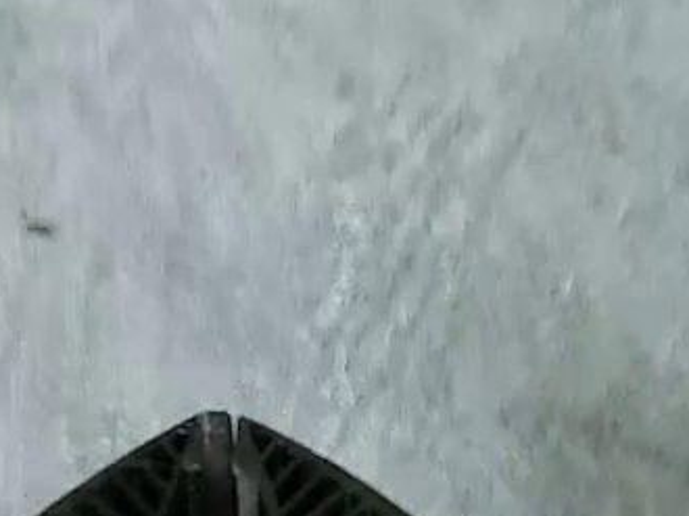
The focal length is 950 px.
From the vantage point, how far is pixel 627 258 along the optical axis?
0.747 ft

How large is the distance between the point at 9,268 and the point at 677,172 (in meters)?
0.163

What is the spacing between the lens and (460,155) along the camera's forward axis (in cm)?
23.2

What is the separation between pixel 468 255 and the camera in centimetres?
22.9

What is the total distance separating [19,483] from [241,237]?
0.081 meters

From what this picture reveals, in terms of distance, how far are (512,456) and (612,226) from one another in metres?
0.059

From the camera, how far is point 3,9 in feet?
0.792

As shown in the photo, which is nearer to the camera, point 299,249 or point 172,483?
point 172,483

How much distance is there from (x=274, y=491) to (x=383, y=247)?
12.3cm

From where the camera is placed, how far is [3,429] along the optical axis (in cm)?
22.7

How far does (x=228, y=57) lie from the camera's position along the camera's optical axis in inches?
9.36

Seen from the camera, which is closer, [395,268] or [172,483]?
[172,483]

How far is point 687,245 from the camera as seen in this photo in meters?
0.228

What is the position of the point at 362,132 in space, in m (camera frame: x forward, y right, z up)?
(0.234, 0.004, 0.031)

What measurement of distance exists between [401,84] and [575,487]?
10.3 centimetres

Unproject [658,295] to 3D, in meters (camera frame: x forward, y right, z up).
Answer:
(0.226, 0.072, -0.009)

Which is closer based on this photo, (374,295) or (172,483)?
(172,483)

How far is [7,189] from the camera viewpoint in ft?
0.772

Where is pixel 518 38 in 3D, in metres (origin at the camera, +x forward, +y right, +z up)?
(0.236, 0.042, 0.053)

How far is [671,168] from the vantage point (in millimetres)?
230

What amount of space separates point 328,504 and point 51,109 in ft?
0.534
